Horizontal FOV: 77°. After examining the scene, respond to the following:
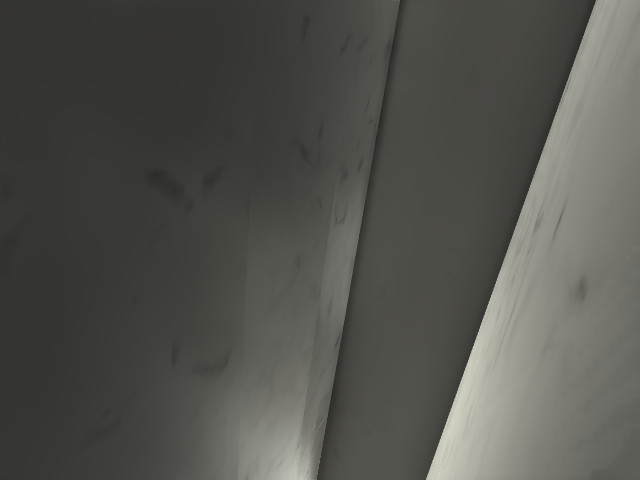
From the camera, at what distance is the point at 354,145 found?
11.36 inches

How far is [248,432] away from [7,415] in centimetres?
18.1

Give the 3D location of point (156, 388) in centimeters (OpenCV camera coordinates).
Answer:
(-6.9, 6.3, 16.9)

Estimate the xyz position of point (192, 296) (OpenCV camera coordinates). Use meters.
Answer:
(-0.055, 0.024, 0.172)

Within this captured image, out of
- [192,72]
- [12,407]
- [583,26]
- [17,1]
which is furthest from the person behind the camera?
[583,26]

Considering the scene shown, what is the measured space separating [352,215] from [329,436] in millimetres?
289

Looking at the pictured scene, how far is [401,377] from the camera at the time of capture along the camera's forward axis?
1.295ft

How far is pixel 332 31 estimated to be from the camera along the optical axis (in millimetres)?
212

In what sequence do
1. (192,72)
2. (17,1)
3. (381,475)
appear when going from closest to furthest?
(17,1), (192,72), (381,475)

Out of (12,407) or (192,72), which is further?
(192,72)

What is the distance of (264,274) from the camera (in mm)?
224

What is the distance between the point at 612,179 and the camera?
6.4cm

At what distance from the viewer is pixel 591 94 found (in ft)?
0.397

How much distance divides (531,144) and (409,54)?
0.108m

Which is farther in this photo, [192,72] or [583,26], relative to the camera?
[583,26]

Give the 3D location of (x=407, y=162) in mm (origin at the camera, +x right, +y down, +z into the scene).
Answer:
(70, -62, 321)

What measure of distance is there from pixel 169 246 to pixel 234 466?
0.187 meters

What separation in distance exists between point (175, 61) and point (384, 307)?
0.296m

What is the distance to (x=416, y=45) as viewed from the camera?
0.950 ft

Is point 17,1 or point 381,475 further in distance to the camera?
point 381,475

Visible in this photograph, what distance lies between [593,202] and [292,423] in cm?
33.4

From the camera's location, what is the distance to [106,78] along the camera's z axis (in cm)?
11.0

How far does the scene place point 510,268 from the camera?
0.216m
